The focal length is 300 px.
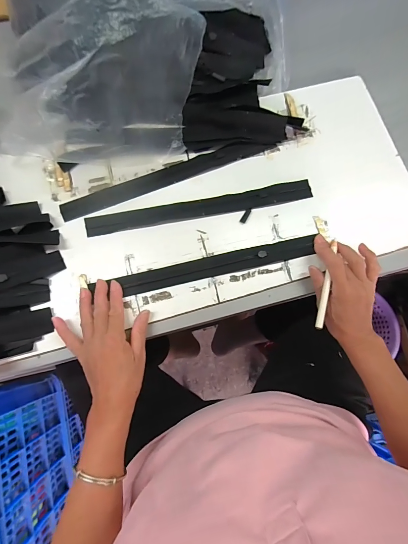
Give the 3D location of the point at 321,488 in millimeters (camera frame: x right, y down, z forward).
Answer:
(92, 169, 231)

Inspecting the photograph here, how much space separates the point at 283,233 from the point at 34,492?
735 mm

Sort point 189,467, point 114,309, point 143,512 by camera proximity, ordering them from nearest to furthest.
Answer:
point 143,512, point 189,467, point 114,309

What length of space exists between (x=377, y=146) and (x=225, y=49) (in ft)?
0.986

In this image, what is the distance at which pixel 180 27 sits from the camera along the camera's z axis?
343mm

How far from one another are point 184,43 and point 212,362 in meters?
0.973

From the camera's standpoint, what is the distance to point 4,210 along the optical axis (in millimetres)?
436

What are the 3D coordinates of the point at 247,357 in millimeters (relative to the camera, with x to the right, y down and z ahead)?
(166, 325, 1121)

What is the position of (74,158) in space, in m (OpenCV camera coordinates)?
(-0.173, -0.150, 0.394)

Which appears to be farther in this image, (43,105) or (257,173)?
(257,173)

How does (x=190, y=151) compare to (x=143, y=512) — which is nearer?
(x=143, y=512)

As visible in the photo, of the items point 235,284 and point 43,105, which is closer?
point 43,105

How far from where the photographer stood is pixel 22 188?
0.450 m

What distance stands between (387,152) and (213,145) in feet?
0.968

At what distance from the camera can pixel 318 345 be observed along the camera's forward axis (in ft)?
1.723

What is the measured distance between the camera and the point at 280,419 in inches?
13.84

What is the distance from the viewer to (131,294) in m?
0.427

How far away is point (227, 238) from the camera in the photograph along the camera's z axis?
1.477 feet

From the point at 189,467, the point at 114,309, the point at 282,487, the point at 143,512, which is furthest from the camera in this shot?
the point at 114,309

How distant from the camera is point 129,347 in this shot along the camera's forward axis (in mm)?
382

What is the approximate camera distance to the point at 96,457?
340mm

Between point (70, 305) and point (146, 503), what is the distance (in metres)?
0.259

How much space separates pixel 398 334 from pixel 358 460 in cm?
78.7
